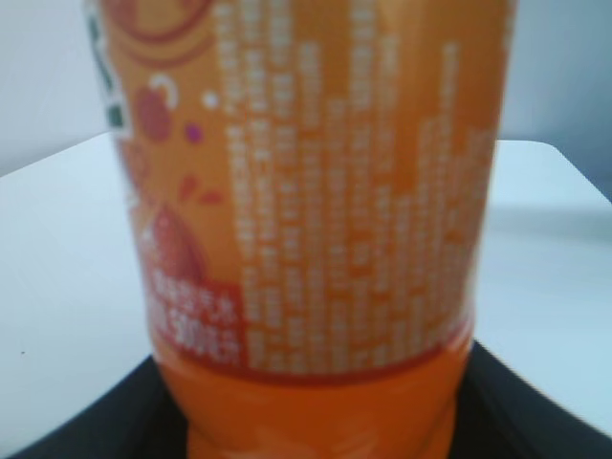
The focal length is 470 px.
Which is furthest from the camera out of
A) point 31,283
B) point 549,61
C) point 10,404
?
point 549,61

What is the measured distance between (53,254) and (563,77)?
15.84 inches

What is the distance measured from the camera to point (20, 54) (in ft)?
1.349

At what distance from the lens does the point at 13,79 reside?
1.359 ft

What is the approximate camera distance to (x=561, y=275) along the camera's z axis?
217 millimetres

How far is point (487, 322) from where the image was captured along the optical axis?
0.186 metres

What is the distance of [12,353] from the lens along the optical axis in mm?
176

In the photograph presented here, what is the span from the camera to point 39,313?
0.649 feet

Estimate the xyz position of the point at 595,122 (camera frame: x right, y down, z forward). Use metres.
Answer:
(0.259, -0.081, 0.425)

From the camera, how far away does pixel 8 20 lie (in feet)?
1.304

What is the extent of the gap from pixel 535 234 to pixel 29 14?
43.2cm

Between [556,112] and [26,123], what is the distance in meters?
0.475

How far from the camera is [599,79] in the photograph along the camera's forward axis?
0.402 m

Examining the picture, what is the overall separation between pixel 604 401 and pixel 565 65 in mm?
324

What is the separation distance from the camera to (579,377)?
162 mm

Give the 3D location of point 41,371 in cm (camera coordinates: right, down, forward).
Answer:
(-9.4, 5.6, 16.8)

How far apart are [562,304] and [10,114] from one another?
0.451m

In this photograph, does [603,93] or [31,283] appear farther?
[603,93]

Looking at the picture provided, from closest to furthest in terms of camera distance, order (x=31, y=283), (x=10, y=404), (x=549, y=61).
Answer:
(x=10, y=404) → (x=31, y=283) → (x=549, y=61)

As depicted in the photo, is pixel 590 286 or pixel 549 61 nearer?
pixel 590 286

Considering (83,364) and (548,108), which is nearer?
(83,364)

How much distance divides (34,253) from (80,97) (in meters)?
0.270

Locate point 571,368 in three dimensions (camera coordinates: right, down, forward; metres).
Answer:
(0.093, 0.054, 0.166)
